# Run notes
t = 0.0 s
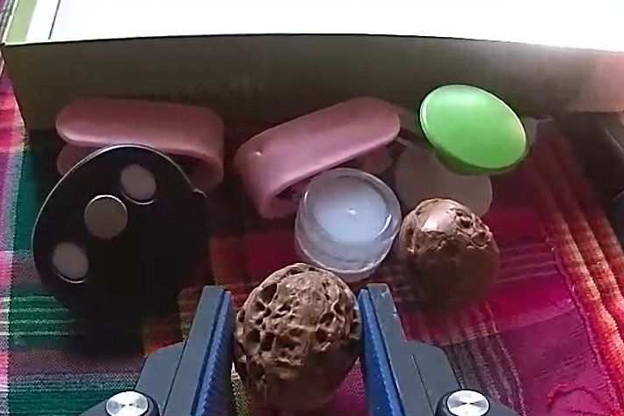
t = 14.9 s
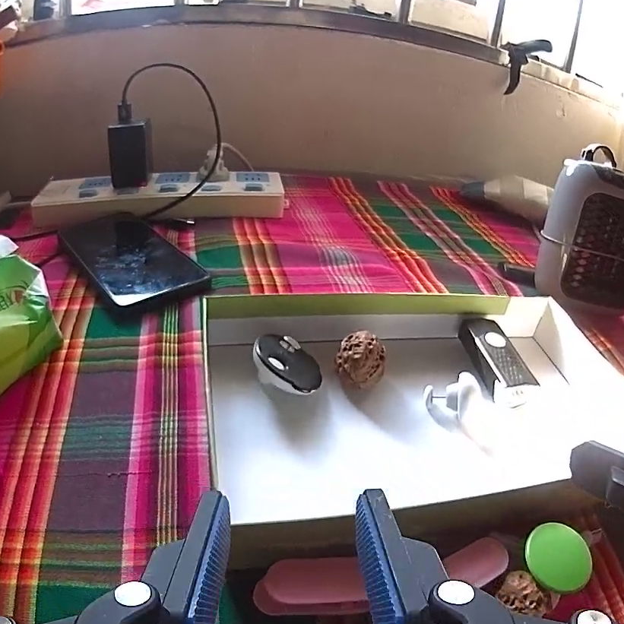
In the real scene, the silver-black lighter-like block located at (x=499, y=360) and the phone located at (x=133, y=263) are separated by 0.25 m, point to point.
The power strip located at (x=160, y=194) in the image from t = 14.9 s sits 0.39 m from the camera.
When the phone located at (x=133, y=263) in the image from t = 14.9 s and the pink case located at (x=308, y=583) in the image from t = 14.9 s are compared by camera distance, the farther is the phone.
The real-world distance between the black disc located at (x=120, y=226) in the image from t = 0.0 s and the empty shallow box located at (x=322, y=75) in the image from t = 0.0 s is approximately 0.07 m.
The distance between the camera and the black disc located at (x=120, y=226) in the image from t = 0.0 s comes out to 0.12 m.
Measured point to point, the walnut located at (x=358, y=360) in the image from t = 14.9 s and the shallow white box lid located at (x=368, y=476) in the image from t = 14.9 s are 0.06 m apart.
